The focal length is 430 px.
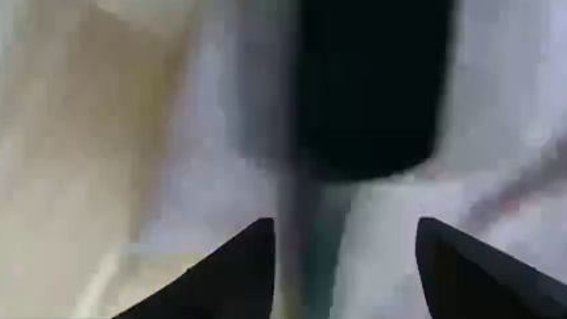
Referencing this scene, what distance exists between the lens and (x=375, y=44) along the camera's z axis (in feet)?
0.55

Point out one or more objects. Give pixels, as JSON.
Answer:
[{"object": "thin grey bar", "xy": [306, 295]}]

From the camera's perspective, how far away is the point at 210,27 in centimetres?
16.1

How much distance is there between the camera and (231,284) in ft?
0.23

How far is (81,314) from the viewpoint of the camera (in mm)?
182

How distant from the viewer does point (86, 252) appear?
17.6cm

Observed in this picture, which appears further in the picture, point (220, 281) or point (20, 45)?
point (20, 45)

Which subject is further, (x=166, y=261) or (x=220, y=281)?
(x=166, y=261)

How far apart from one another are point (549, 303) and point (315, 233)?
126 millimetres

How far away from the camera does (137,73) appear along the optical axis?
16.4 cm

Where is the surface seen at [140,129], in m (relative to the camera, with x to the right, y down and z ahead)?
(-0.055, -0.011, 0.169)

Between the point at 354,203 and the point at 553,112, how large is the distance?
0.10 metres

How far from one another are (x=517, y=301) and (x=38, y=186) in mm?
163

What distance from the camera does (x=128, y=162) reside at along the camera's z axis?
6.74 inches

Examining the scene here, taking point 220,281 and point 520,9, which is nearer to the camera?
point 220,281

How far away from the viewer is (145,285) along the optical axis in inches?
7.35

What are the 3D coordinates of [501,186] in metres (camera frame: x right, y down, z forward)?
(0.100, 0.012, 0.187)

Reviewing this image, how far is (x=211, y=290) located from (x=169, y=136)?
0.12m
